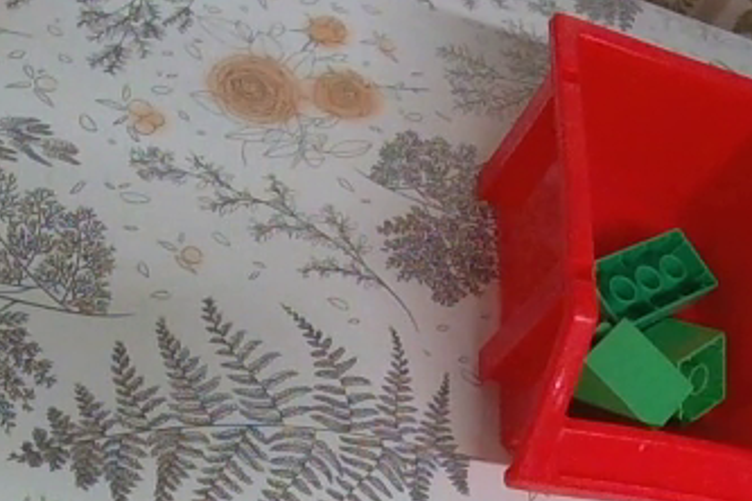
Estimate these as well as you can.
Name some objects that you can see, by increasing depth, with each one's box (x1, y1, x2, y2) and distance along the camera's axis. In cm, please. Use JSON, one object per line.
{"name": "green toy block", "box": [574, 320, 693, 427], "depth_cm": 33.1}
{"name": "green toy block", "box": [644, 318, 727, 422], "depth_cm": 36.0}
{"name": "green toy block", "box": [596, 230, 718, 327], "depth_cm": 37.6}

